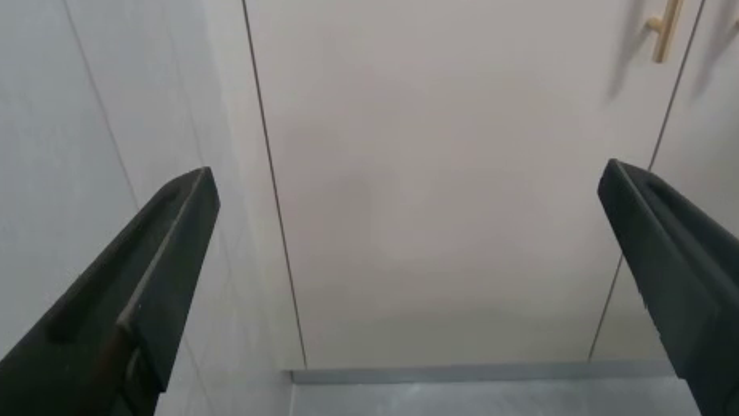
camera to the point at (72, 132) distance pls That's 0.232 metres.
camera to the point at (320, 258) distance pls That's 0.603 metres.
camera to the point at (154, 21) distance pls That's 0.318 metres.
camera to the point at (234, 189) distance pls That's 0.511 metres.
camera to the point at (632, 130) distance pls That's 0.518 metres.
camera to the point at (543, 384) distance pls That's 0.824 metres.
